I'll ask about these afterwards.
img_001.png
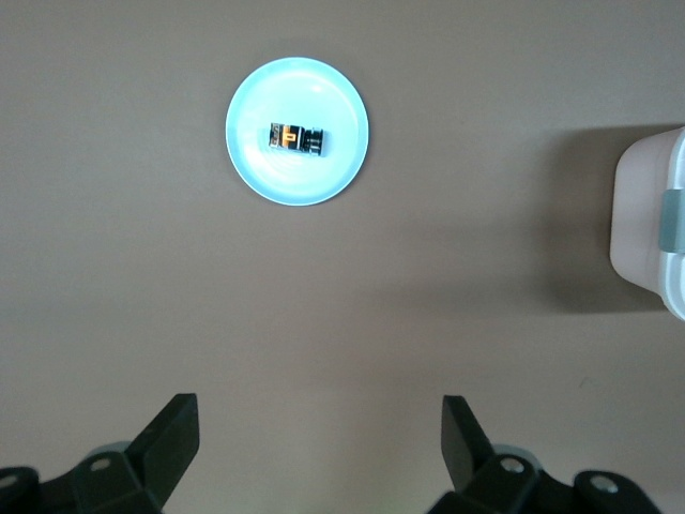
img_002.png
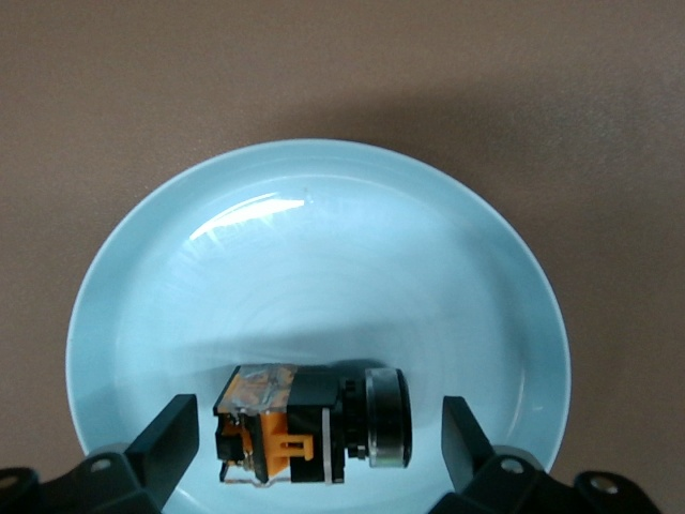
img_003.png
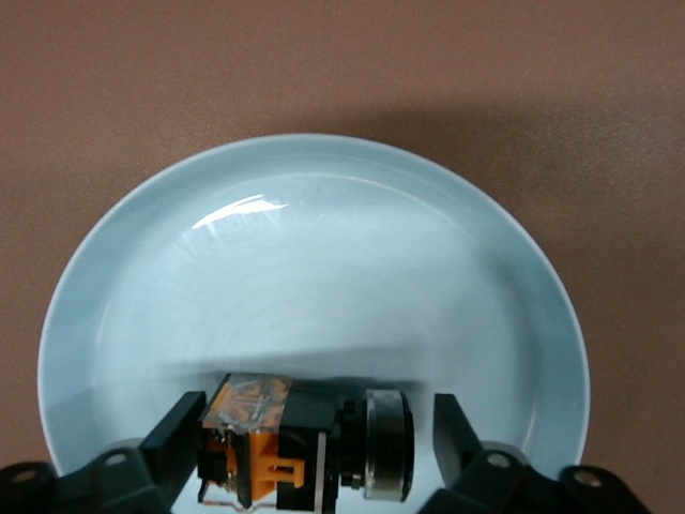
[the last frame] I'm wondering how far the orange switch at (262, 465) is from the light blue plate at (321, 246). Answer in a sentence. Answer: Taking depth into account, the light blue plate at (321, 246) and the orange switch at (262, 465) are 70 millimetres apart.
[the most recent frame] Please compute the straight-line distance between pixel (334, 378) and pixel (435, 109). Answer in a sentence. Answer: The distance from pixel (334, 378) to pixel (435, 109) is 100 millimetres.
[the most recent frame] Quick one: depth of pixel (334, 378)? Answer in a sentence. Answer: The z-distance from the camera to pixel (334, 378) is 152 millimetres.
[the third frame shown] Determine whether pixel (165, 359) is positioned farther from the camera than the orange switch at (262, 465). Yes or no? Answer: yes
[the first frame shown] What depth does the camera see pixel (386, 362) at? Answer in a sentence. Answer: The distance from the camera to pixel (386, 362) is 608 millimetres.
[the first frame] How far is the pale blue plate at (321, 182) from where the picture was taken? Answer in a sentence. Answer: Measured from the camera, the pale blue plate at (321, 182) is 559 millimetres away.
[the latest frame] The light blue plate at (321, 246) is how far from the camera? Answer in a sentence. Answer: From where the picture was taken, the light blue plate at (321, 246) is about 139 millimetres away.
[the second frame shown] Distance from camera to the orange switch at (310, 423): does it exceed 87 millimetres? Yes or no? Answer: yes
